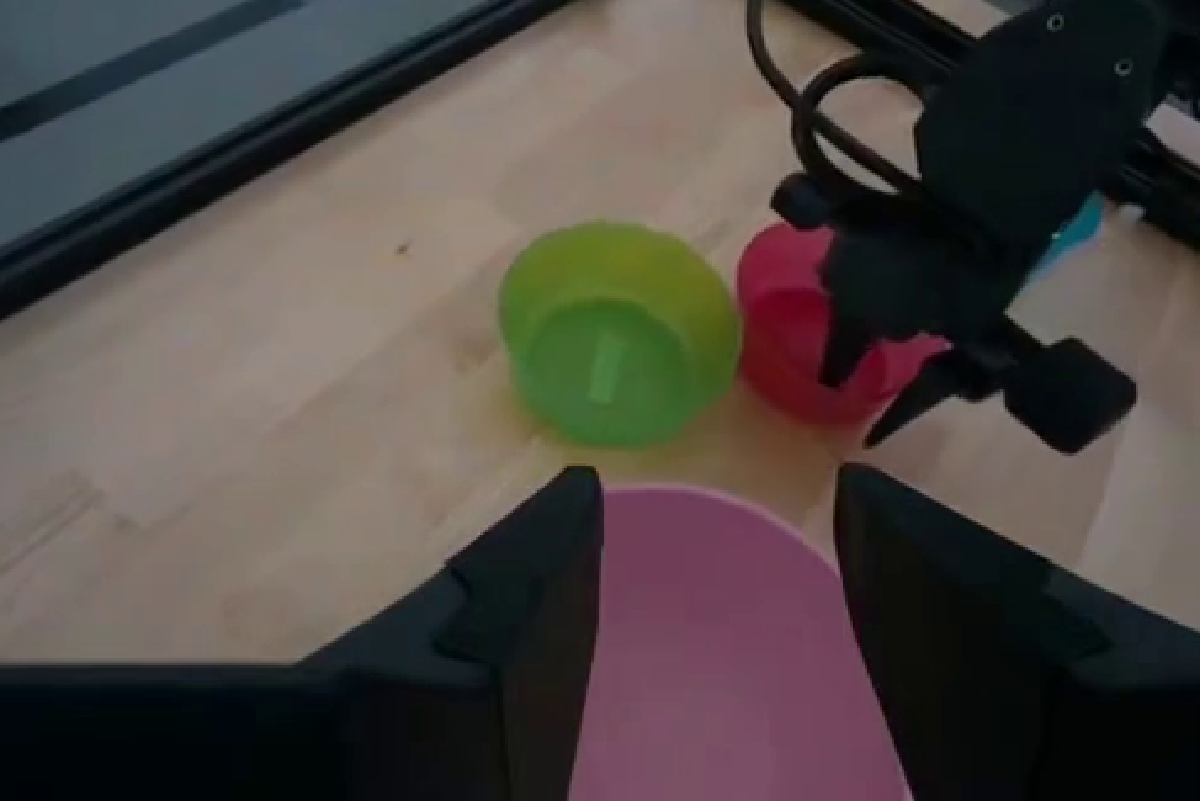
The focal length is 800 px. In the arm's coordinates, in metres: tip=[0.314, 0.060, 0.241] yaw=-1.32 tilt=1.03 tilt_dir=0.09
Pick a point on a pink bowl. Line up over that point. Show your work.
Pink bowl: at (730, 703)
Where the gripper would land: below the picture
Gap right in the picture ≈ 0.077 m
Gap up in the picture ≈ 0.034 m
Picture right, in the arm's axes = (cos(yaw), sin(yaw)) = (cos(-1.32), sin(-1.32)) = (0.248, -0.969)
Picture up, in the arm's axes = (-sin(yaw), cos(yaw)) = (0.969, 0.248)
Move = gap right × picture right + gap up × picture up = 0.077 × (0.248, -0.969) + 0.034 × (0.969, 0.248) = (0.052, -0.066) m
Target = tip + move = (0.314, 0.060) + (0.052, -0.066) = (0.366, -0.006) m
Distance to move = √(0.052² + (-0.066)²) = 0.084 m
Lined up before the move (within 0.02 m)? 0.084 ≥ 0.02, so no
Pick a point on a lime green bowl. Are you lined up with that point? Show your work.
Lime green bowl: at (614, 304)
Where the gripper would land: below the picture
Gap right in the picture ≈ 0.028 m
Gap up in the picture ≈ 0.247 m
Picture right, in the arm's axes = (cos(yaw), sin(yaw)) = (cos(-1.32), sin(-1.32)) = (0.248, -0.969)
Picture up, in the arm's axes = (-sin(yaw), cos(yaw)) = (0.969, 0.248)
Move = gap right × picture right + gap up × picture up = 0.028 × (0.248, -0.969) + 0.247 × (0.969, 0.248) = (0.246, 0.034) m
Target = tip + move = (0.314, 0.060) + (0.246, 0.034) = (0.560, 0.094) m
Distance to move = √(0.246² + 0.034²) = 0.248 m
Lined up (within 0.02 m)? 0.248 ≥ 0.02, so no
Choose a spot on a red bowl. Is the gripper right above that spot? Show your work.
Red bowl: at (784, 309)
Where the gripper would land: below the picture
Gap right in the picture ≈ 0.125 m
Gap up in the picture ≈ 0.256 m
Picture right, in the arm's axes = (cos(yaw), sin(yaw)) = (cos(-1.32), sin(-1.32)) = (0.248, -0.969)
Picture up, in the arm's axes = (-sin(yaw), cos(yaw)) = (0.969, 0.248)
Move = gap right × picture right + gap up × picture up = 0.125 × (0.248, -0.969) + 0.256 × (0.969, 0.248) = (0.279, -0.058) m
Target = tip + move = (0.314, 0.060) + (0.279, -0.058) = (0.593, 0.002) m
Distance to move = √(0.279² + (-0.058)²) = 0.285 m
Lined up (within 0.02 m)? 0.285 ≥ 0.02, so no
